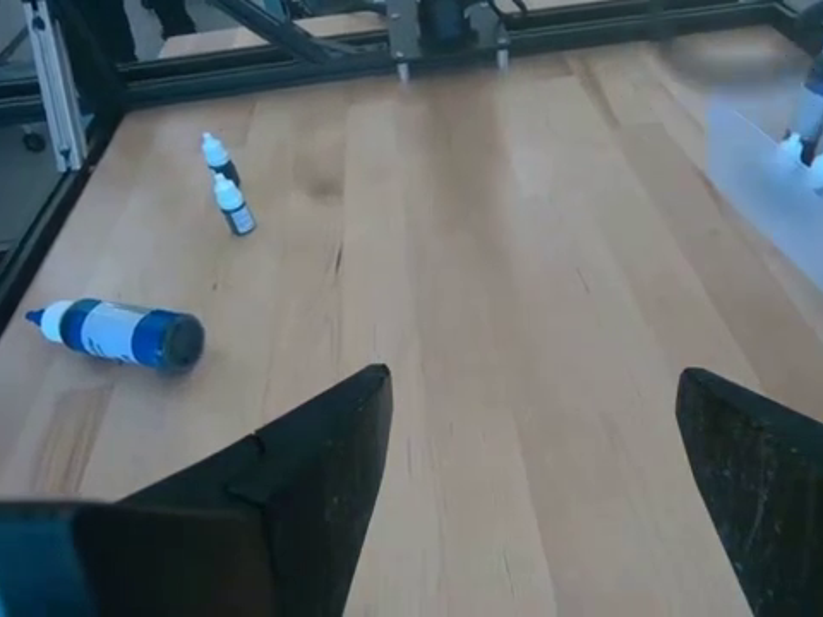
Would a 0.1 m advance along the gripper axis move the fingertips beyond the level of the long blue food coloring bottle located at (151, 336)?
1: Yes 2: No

2

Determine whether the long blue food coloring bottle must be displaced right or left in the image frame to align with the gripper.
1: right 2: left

1

